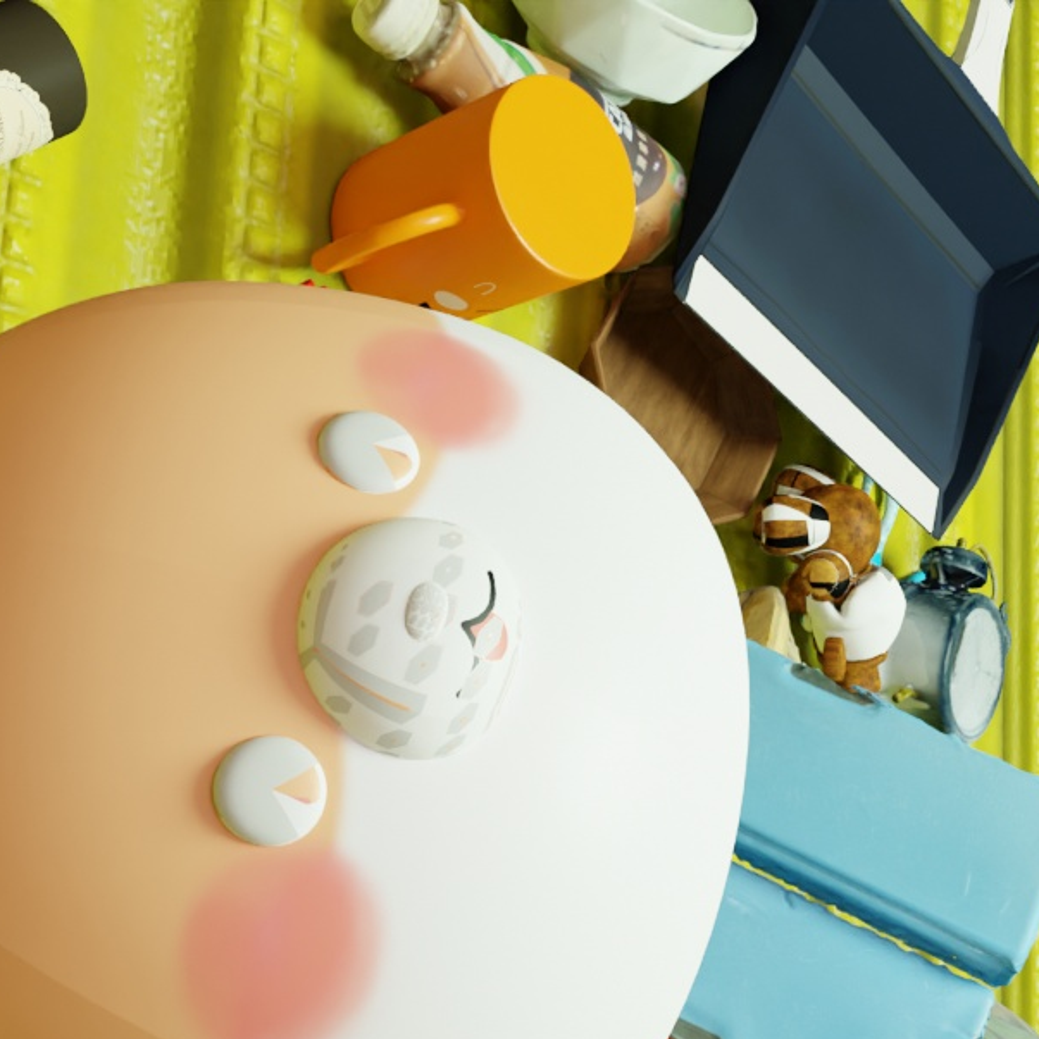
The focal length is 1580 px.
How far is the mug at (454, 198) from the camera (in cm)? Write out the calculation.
Endpoints: (317, 271), (617, 135)
Actual span: about 12.7 cm
Apparent span = sqrt((617 - 317)^2 + (271 - 135)^2) = 329 px
Depth = focal length * actual span / apparent span = 1580 * 12.7 / 329 = 61.0 cm
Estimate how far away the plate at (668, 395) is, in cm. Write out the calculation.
Endpoints: (610, 302), (764, 480)
Actual span: about 11.2 cm
Apparent span = sqrt((764 - 610)^2 + (480 - 302)^2) = 235 px
Depth = focal length * actual span / apparent span = 1580 * 11.2 / 235 = 75.3 cm
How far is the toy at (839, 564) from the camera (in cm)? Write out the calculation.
Endpoints: (795, 464), (877, 692)
Actual span: about 12.1 cm
Apparent span = sqrt((877 - 795)^2 + (692 - 464)^2) = 242 px
Depth = focal length * actual span / apparent span = 1580 * 12.1 / 242 = 79.0 cm
